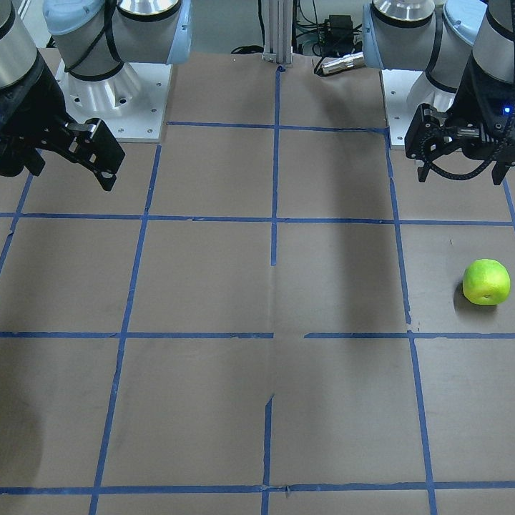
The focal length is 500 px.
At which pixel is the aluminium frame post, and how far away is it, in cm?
(277, 13), 109.1 cm
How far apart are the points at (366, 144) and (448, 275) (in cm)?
34.8
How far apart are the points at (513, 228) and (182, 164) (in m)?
0.68
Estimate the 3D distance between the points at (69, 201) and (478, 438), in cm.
85.5
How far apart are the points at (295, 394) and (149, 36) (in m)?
0.69
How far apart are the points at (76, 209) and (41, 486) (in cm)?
49.0
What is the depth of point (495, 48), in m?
0.43
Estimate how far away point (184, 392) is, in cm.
79.8
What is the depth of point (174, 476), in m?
0.74
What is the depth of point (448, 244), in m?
0.96
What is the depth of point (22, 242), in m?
0.92
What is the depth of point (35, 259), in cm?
90.2
